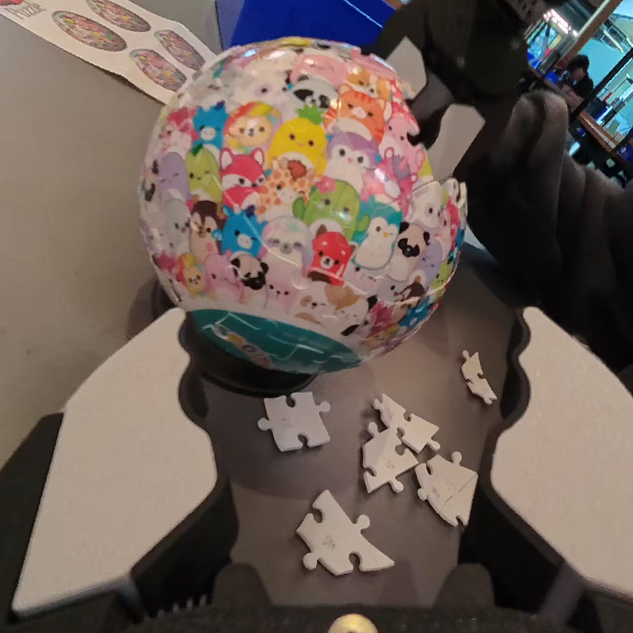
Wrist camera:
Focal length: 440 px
**between the spot at pixel column 220, row 264 and the spot at pixel column 524, row 152 which is further from camera**
The spot at pixel column 524, row 152

**Calculate the distance from the spot at pixel column 569, row 59 to the spot at pixel column 220, row 264.**
579.1cm

**In this picture, how far from the camera is the spot at pixel column 569, row 59?**
450.9cm

**Depth to the spot at pixel column 591, row 145, please.**
289.6cm

**What depth would a depth sensor at the camera report for the spot at pixel column 394, row 594?**
17.1cm

**I need the depth offset of the spot at pixel column 394, row 549 relative to the spot at pixel column 371, row 328, please.**
3.3cm

**For the log: distance between the spot at pixel column 394, row 594 and the spot at pixel column 524, row 152?**
33.6cm

